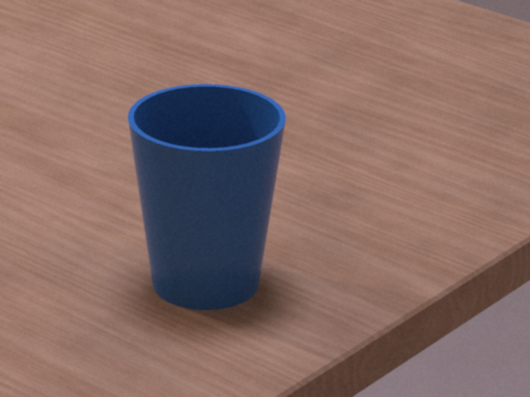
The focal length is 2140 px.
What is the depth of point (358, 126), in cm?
131.1
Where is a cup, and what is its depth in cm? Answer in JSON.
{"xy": [206, 189], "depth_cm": 106.6}
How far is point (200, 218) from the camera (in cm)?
107.6
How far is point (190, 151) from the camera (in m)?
1.05
